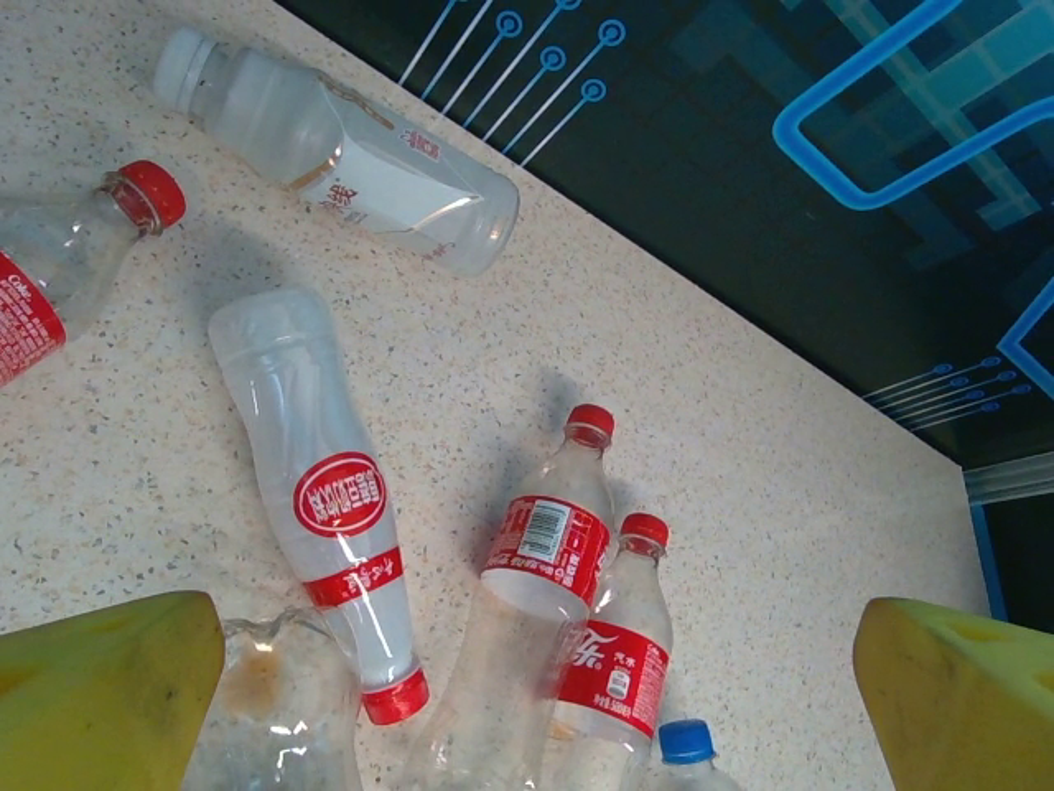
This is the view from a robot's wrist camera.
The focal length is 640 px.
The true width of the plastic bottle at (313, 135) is 6 centimeters.
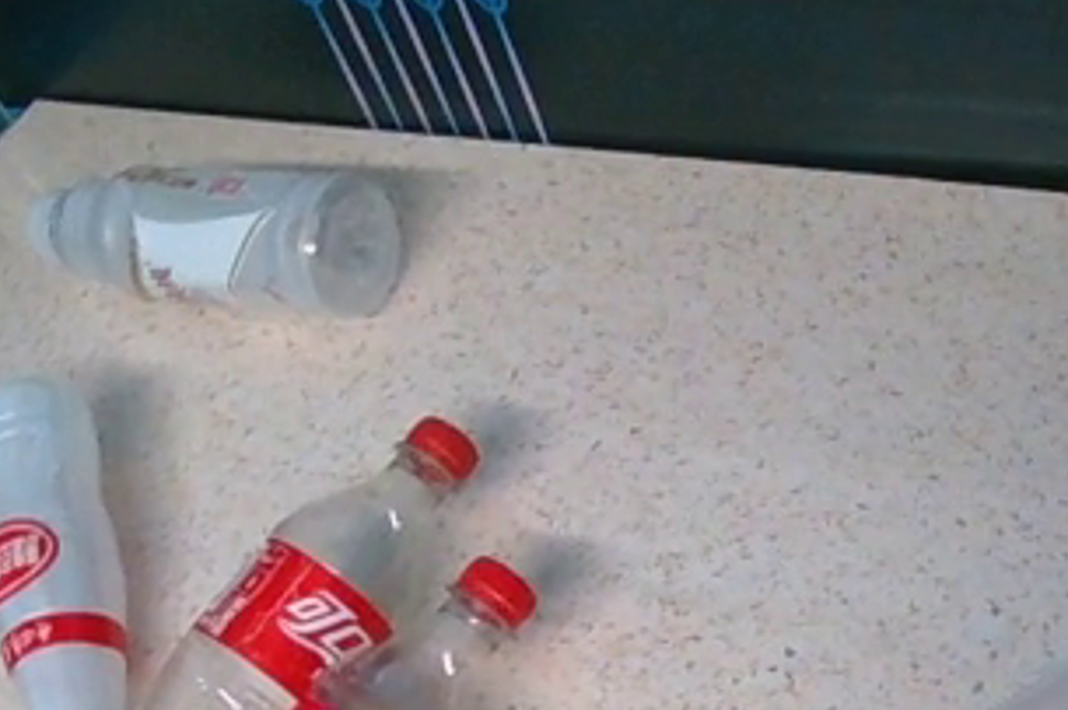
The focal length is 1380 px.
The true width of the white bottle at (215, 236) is 7 centimeters.
